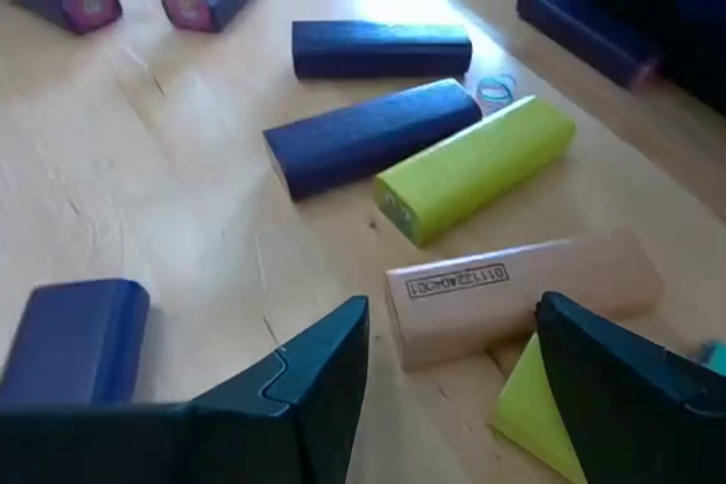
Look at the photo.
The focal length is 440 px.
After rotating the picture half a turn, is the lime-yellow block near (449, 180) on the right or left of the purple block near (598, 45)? right
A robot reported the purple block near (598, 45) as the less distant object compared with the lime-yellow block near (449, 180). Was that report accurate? no
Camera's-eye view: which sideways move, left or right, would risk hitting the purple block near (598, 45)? right
